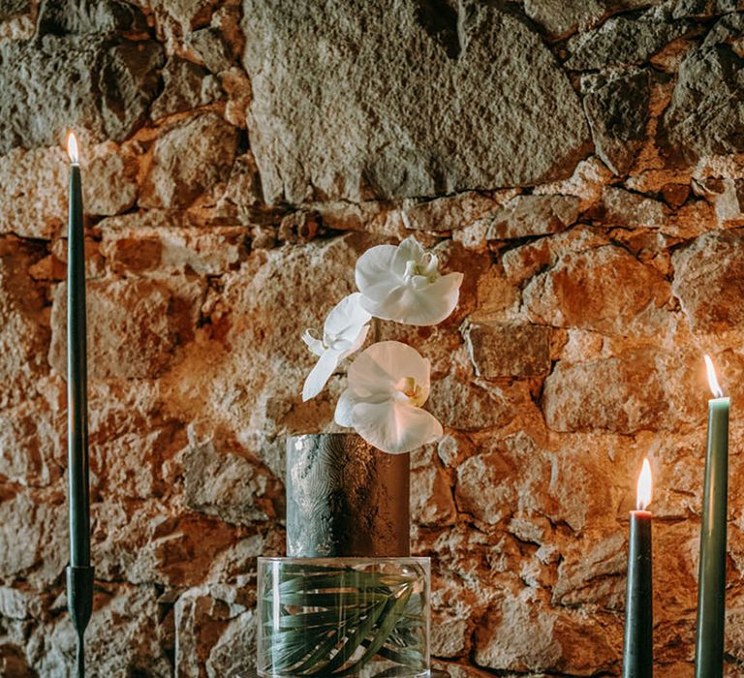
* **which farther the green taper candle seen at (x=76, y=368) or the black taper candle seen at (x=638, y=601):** The green taper candle.
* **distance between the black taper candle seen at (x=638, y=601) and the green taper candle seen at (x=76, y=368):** 0.56 m.
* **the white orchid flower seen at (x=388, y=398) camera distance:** 1.37 m.
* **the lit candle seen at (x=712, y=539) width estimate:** 0.02 m.
